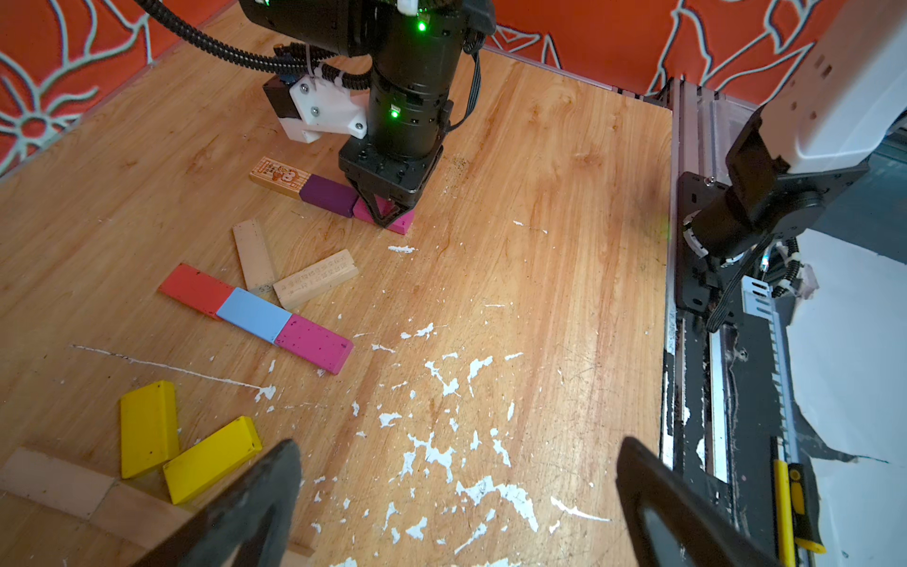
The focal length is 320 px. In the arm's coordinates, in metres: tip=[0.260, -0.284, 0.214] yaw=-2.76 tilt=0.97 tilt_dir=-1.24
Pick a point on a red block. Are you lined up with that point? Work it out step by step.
Red block: pixel (197, 289)
Spot straight below the gripper: (440, 456)
Gap right in the image ≈ -0.228 m
Gap up in the image ≈ 0.126 m
Image right, in the arm's axes = (cos(yaw), sin(yaw)) = (cos(-2.76), sin(-2.76)) = (-0.928, -0.372)
Image up, in the arm's axes = (-sin(yaw), cos(yaw)) = (0.372, -0.928)
Move = gap right × image right + gap up × image up = -0.228 × (-0.928, -0.372) + 0.126 × (0.372, -0.928) = (0.258, -0.032) m
Goal = tip + move = (0.260, -0.284) + (0.258, -0.032) = (0.518, -0.316) m
Distance to move = √(0.258² + (-0.032)²) = 0.260 m
Lined up (within 0.02 m)? 0.260 ≥ 0.02, so no
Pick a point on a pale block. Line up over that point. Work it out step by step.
Pale block: pixel (254, 255)
Spot straight below the gripper: (440, 456)
Gap right in the image ≈ -0.189 m
Gap up in the image ≈ 0.163 m
Image right, in the arm's axes = (cos(yaw), sin(yaw)) = (cos(-2.76), sin(-2.76)) = (-0.928, -0.372)
Image up, in the arm's axes = (-sin(yaw), cos(yaw)) = (0.372, -0.928)
Move = gap right × image right + gap up × image up = -0.189 × (-0.928, -0.372) + 0.163 × (0.372, -0.928) = (0.236, -0.081) m
Goal = tip + move = (0.260, -0.284) + (0.236, -0.081) = (0.496, -0.365) m
Distance to move = √(0.236² + (-0.081)²) = 0.250 m
Lined up to begin with (within 0.02 m)? 0.250 ≥ 0.02, so no
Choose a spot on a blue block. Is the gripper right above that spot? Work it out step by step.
Blue block: pixel (254, 313)
Spot straight below the gripper: (440, 456)
Gap right in the image ≈ -0.173 m
Gap up in the image ≈ 0.107 m
Image right, in the arm's axes = (cos(yaw), sin(yaw)) = (cos(-2.76), sin(-2.76)) = (-0.928, -0.372)
Image up, in the arm's axes = (-sin(yaw), cos(yaw)) = (0.372, -0.928)
Move = gap right × image right + gap up × image up = -0.173 × (-0.928, -0.372) + 0.107 × (0.372, -0.928) = (0.200, -0.035) m
Goal = tip + move = (0.260, -0.284) + (0.200, -0.035) = (0.460, -0.319) m
Distance to move = √(0.200² + (-0.035)²) = 0.203 m
Lined up (within 0.02 m)? 0.203 ≥ 0.02, so no
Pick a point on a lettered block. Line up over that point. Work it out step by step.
Lettered block: pixel (313, 277)
Spot straight below the gripper: (440, 456)
Gap right in the image ≈ -0.128 m
Gap up in the image ≈ 0.144 m
Image right, in the arm's axes = (cos(yaw), sin(yaw)) = (cos(-2.76), sin(-2.76)) = (-0.928, -0.372)
Image up, in the arm's axes = (-sin(yaw), cos(yaw)) = (0.372, -0.928)
Move = gap right × image right + gap up × image up = -0.128 × (-0.928, -0.372) + 0.144 × (0.372, -0.928) = (0.172, -0.086) m
Goal = tip + move = (0.260, -0.284) + (0.172, -0.086) = (0.432, -0.370) m
Distance to move = √(0.172² + (-0.086)²) = 0.192 m
Lined up to begin with (within 0.02 m)? 0.192 ≥ 0.02, so no
